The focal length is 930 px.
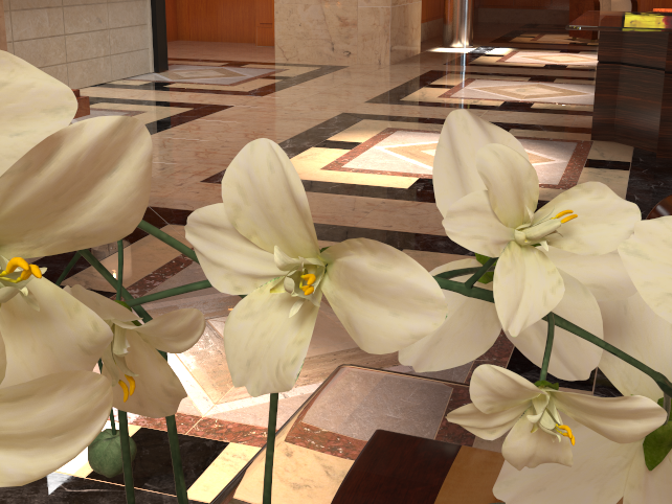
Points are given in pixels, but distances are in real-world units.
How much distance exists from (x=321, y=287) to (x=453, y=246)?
340 centimetres

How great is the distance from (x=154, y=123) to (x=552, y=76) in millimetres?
4267

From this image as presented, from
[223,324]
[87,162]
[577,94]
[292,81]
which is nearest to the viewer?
[87,162]

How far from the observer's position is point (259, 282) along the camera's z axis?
0.33m

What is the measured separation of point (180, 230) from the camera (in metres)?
3.89

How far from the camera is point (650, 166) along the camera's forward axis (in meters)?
5.09

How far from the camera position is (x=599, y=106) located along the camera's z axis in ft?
18.8

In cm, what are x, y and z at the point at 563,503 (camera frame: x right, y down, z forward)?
(12, 14, 51)

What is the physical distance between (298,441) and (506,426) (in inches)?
36.3

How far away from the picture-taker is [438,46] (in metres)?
11.7

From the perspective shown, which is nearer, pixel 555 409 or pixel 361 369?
pixel 555 409

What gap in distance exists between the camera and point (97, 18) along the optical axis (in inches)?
314

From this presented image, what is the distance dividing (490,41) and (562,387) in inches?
416

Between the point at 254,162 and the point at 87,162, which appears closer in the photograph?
the point at 87,162

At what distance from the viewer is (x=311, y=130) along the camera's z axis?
6.09m

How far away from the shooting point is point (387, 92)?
7.77m

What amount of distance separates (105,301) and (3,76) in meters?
0.10

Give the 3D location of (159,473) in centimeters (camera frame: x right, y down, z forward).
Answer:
(-39, 49, 210)

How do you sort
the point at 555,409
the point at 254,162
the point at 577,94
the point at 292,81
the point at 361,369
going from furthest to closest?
1. the point at 292,81
2. the point at 577,94
3. the point at 361,369
4. the point at 555,409
5. the point at 254,162

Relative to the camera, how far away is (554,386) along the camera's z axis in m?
0.35

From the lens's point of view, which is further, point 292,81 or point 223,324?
point 292,81

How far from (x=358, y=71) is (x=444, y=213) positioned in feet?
28.9

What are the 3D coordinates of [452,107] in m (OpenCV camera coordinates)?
(0.89, -1.11, 7.05)
